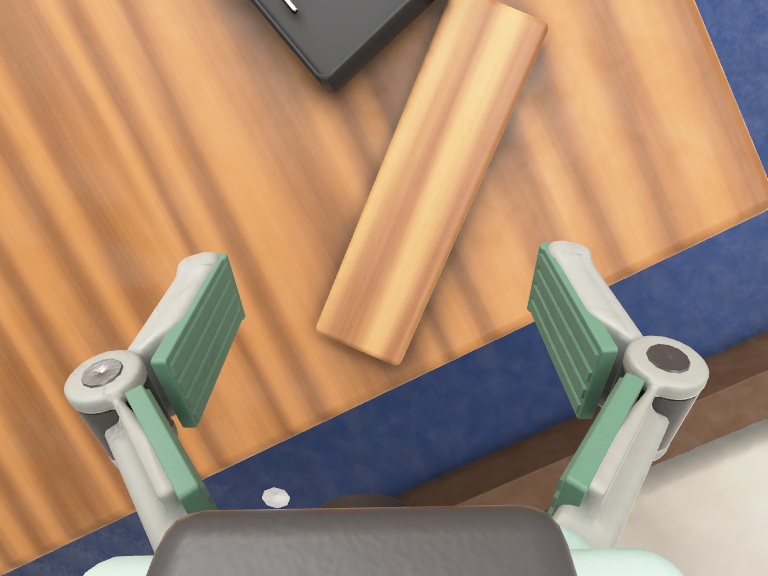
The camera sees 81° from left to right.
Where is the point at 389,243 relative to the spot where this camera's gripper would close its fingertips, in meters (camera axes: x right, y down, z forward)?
(0.004, -0.031, 0.188)

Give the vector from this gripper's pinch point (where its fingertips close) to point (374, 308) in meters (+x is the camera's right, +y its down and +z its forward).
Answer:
(-0.007, 0.016, 0.196)

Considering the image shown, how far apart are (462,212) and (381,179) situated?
0.062 metres

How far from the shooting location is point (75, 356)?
376mm

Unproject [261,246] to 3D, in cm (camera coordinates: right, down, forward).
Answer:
(-9.6, -3.3, 35.3)

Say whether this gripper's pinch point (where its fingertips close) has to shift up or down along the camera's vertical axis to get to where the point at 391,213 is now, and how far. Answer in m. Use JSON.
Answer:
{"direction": "up", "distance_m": 0.052}

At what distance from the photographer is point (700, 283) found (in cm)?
96.8

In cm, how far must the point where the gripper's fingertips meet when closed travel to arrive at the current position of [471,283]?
22.1

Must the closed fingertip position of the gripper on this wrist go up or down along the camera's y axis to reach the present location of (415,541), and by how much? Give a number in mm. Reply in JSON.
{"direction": "down", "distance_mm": 19}

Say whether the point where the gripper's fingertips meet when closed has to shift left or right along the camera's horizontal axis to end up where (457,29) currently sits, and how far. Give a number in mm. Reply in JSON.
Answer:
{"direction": "right", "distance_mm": 49}

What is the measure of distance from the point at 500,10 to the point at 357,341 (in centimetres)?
24.6

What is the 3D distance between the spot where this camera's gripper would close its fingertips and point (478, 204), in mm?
222

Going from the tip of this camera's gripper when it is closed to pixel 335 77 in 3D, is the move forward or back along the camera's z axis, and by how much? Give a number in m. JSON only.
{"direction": "forward", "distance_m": 0.166}

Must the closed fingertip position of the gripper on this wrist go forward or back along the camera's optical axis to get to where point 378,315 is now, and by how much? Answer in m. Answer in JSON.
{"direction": "forward", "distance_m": 0.196}

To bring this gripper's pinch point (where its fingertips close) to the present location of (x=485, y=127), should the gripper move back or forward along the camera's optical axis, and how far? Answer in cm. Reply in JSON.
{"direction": "forward", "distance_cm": 17.2}

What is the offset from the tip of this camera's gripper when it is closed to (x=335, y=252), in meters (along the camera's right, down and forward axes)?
(-0.038, -0.027, 0.213)

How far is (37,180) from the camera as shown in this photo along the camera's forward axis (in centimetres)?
35.5

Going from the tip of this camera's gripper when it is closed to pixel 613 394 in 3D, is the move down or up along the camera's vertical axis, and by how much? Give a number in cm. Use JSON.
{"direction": "down", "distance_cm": 2.1}

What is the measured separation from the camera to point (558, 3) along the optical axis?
1.031 feet

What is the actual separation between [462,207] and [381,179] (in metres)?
0.061
